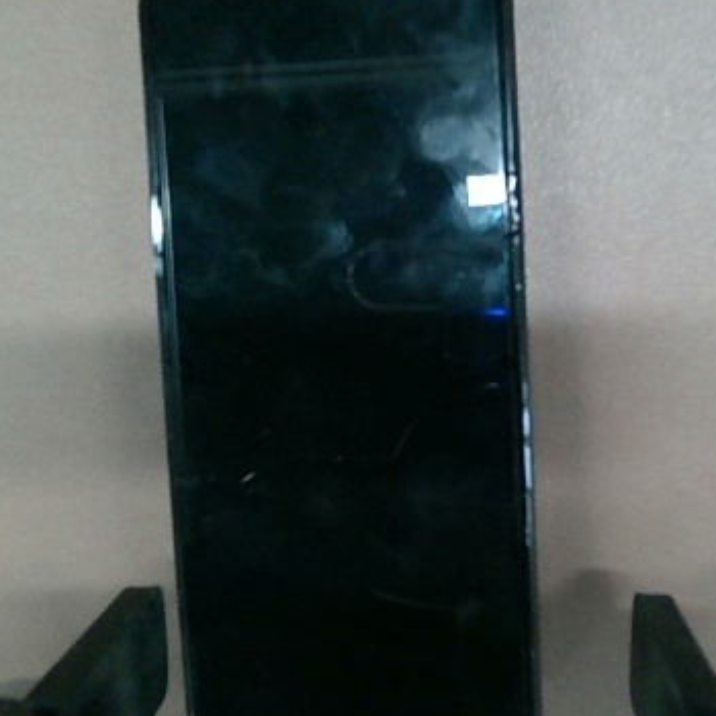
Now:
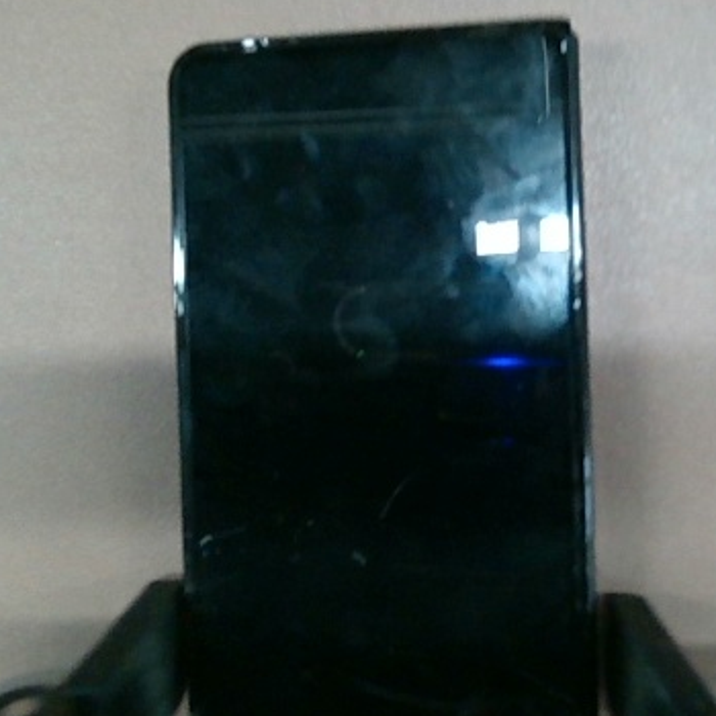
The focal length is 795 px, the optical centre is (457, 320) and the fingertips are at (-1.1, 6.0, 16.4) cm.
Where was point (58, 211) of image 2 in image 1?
[42, 133]
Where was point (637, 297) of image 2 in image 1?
[573, 199]
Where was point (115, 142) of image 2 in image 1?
[92, 64]
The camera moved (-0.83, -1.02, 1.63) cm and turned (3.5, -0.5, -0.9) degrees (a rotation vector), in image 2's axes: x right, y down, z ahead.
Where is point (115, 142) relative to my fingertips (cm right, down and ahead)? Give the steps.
Match in image 1: (92, 64)
Lens distortion: small
Without the rotation = (92, 64) rotated by (-3.5, 0.5, 0.9) degrees = (110, 112)
Disparity in y = 112 - 142 = -30 px
Pixels from centre = 112 - 320 = -208 px
Depth = (focal length * move down - pixels from centre * move ahead) / disparity = (795 * (-1.02) - (-208) * 1.63) / (-30) = (-810.9 - (-339.04)) / (-30) = -471.86 / (-30) = 15.7 cm
Right of the camera = (x - centre x) * depth / focal length = (115 - 457) * 15.7 / 795 = -6.8 cm
Down from the camera = (y - centre y) * depth / focal length = (142 - 320) * 15.7 / 795 = -3.5 cm
Offset = (right, down, depth) - fingertips = (-6.8, -3.5, 15.7) - (-1.1, 6.0, 16.4) = (-5.7, -9.5, -0.7) cm
Between the fingers? no
